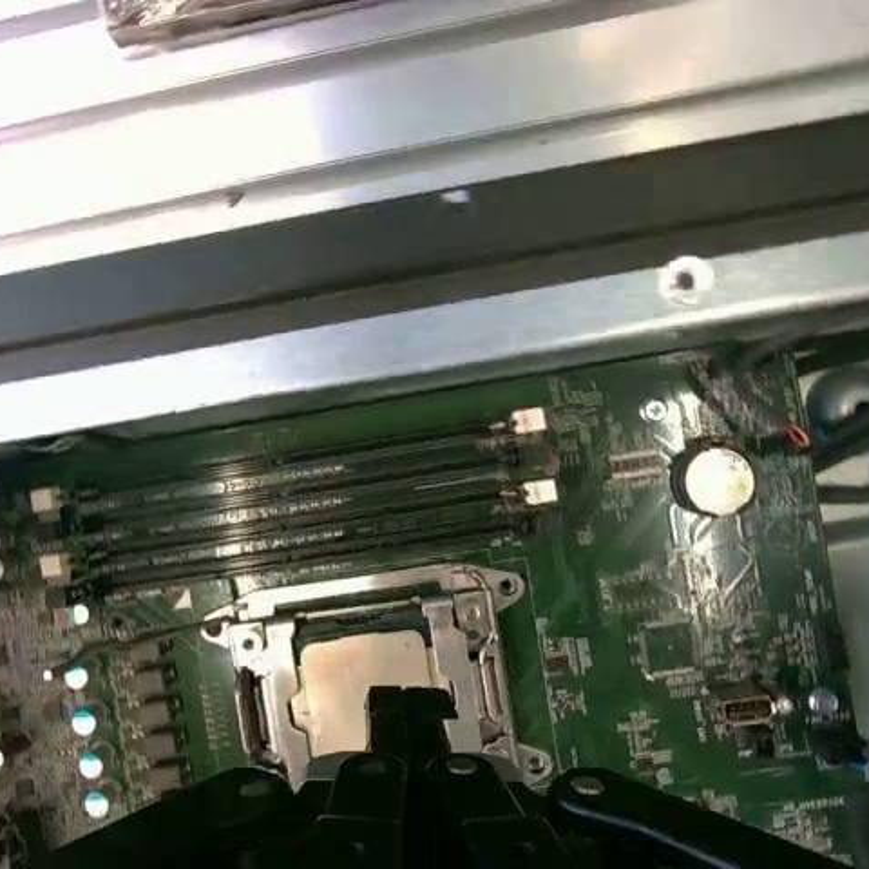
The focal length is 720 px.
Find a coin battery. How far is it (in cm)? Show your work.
Position in the image: (712, 477)
Endpoints: (672, 479), (755, 479)
Size in the image = 755 − 672 = 83 px
Physical size ≈ 2.4 cm
Depth = focal length × physical size ÷ size in the image = 720 × 2.4 ÷ 83 = 20.8 cm
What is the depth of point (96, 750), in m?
0.23
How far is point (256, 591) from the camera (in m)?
0.23
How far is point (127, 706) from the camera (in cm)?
23.4
